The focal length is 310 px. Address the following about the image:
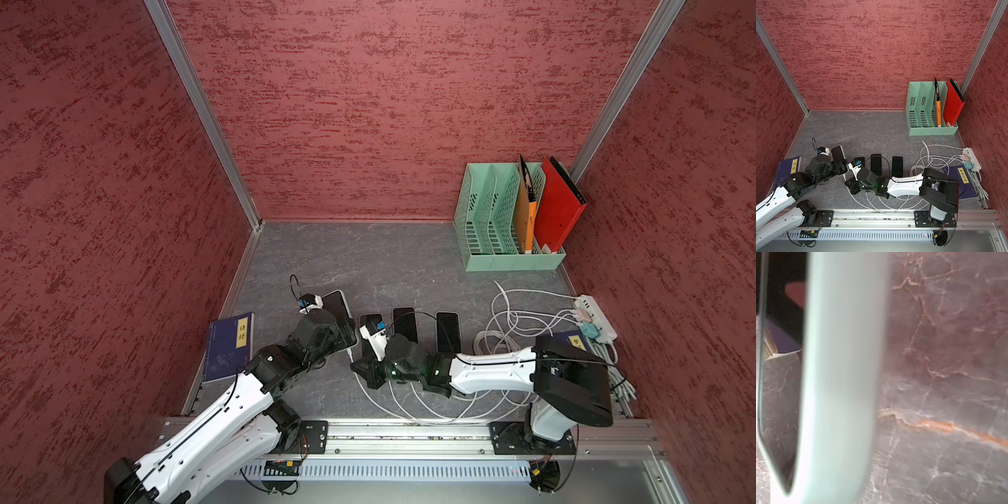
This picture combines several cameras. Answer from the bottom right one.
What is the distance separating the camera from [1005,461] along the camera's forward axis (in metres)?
0.175

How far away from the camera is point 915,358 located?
0.718ft

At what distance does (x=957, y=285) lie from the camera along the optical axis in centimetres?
23.1

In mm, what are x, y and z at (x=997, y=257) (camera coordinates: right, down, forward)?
(62, -64, 230)

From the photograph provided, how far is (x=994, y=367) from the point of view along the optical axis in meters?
0.199

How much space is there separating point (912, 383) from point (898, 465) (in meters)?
0.049

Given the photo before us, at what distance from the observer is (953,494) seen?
0.176m

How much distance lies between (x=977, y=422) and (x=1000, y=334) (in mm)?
48

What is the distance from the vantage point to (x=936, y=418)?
198 mm

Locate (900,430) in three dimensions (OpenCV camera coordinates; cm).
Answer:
(1.0, 3.0, 20.2)

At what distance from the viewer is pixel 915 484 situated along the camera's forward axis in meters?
0.185

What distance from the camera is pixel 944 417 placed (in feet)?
0.642

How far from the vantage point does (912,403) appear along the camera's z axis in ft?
0.678

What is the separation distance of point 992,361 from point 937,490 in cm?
7.2

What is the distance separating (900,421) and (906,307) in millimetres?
78

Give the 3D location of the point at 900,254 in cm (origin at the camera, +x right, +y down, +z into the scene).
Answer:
(0.9, -8.4, 26.6)
